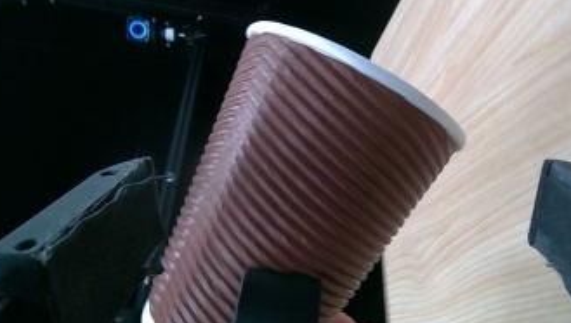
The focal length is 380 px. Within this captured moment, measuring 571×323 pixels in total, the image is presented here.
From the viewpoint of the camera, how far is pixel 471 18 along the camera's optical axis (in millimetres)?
341

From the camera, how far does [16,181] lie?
55.30 inches

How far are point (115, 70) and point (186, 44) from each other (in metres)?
0.268

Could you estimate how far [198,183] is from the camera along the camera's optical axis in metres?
0.128

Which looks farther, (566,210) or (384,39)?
(384,39)

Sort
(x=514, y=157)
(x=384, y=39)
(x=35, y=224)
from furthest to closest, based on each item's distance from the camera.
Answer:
(x=384, y=39)
(x=514, y=157)
(x=35, y=224)

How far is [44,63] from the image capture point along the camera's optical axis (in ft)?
4.437

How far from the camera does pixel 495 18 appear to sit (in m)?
0.306

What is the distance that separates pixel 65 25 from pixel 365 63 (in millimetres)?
1532

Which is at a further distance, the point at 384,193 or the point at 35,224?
the point at 384,193

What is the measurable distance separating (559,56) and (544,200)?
212 mm

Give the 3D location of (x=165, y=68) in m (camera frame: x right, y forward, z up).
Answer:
(-0.424, 1.368, 0.332)

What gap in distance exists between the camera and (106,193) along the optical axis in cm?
7.6

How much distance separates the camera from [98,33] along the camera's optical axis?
1345 millimetres

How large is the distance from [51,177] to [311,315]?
154.1 cm

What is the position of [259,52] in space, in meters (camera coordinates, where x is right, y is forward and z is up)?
(-0.008, 0.113, 0.033)

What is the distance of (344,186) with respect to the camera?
10.6 centimetres

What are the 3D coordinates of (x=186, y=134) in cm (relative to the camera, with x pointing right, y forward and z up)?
(-31.1, 122.3, 8.6)

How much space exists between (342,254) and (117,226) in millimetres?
63

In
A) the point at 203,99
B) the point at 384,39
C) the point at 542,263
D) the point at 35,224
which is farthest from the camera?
the point at 203,99

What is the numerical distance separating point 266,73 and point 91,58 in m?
1.454

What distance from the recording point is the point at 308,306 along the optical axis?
10.5cm

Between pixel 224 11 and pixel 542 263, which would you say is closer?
pixel 542 263
